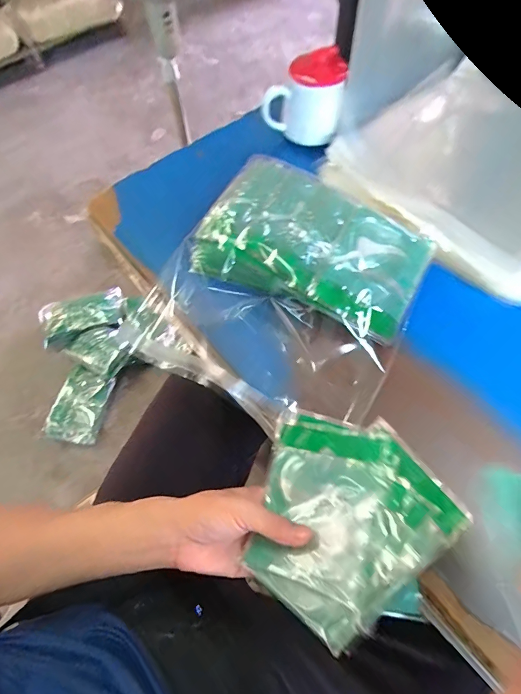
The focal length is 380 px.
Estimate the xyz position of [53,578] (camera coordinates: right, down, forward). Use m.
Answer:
(-0.185, 0.206, 0.341)

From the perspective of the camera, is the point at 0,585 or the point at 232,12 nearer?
the point at 0,585

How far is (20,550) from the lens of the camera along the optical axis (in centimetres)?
34.0

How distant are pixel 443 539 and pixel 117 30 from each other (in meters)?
2.101

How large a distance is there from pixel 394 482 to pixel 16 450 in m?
1.188

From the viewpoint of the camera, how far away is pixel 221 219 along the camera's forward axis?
45.3 cm

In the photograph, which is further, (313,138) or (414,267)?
(313,138)

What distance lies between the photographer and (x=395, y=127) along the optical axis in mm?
573

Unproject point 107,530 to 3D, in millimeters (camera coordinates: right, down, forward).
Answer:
(-139, 166, 347)

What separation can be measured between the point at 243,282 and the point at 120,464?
0.965ft

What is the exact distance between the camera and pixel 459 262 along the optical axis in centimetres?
46.8

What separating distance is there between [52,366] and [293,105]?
1124 mm

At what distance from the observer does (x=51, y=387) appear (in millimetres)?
1239

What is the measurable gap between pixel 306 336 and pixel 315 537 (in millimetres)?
197

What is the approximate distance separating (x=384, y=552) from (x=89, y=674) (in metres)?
0.262

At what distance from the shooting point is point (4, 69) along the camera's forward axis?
178.5cm

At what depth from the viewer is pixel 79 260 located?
4.830ft

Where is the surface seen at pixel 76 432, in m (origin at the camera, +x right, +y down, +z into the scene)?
(-0.543, 0.252, 1.131)

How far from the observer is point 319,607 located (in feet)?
1.002

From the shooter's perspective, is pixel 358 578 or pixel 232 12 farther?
pixel 232 12

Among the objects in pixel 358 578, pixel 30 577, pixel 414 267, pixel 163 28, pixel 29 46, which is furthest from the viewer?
pixel 29 46

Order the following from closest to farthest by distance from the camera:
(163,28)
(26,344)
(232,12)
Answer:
(163,28) → (26,344) → (232,12)

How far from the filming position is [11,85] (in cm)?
188.7
